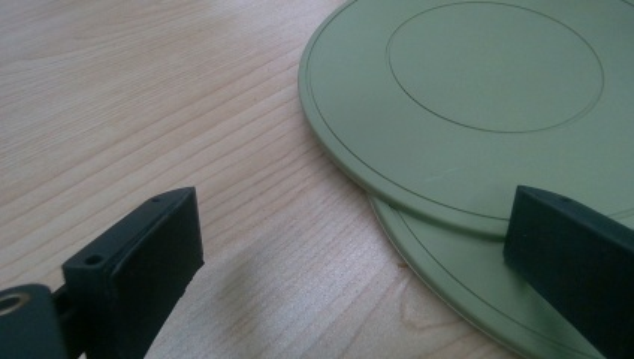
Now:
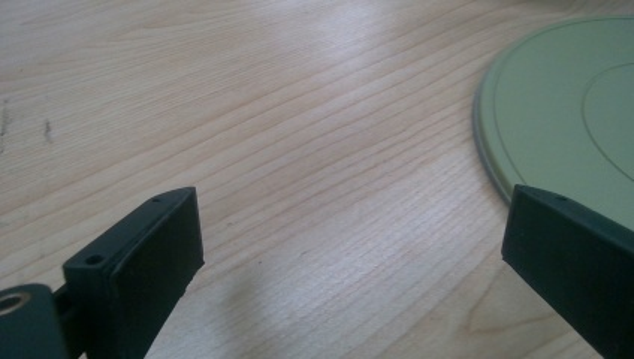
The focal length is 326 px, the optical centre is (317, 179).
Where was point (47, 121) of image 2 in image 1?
out of view
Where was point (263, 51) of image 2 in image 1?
[149, 77]
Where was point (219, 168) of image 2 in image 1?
[85, 217]
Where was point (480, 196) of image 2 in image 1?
[361, 224]
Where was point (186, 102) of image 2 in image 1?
[59, 143]
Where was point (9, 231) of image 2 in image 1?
out of view
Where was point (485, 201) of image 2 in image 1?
[365, 229]
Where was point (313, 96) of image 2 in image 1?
[196, 124]
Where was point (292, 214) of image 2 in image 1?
hidden
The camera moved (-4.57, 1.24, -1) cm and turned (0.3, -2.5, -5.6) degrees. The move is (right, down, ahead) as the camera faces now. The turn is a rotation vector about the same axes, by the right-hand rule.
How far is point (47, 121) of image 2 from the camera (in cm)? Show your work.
Same point in image 1: out of view, so can't triangulate
Depth ≈ 16.8 cm
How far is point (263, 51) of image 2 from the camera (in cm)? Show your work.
Same point in image 1: (149, 77)
Lens distortion: small
With the camera's turn undone = (149, 77) rotated by (-0.3, 2.5, 5.6) degrees = (177, 66)
Disparity in x = 177 − 263 = -86 px
Pixels from centre = 177 − 317 = -140 px
Depth = (focal length × move right − pixels from centre × move ahead) ÷ disparity = (326 × (-4.57) − (-140) × (-1)) ÷ (-86) = (-1489.82 − 140) ÷ (-86) = -1629.82 ÷ (-86) = 19.0 cm
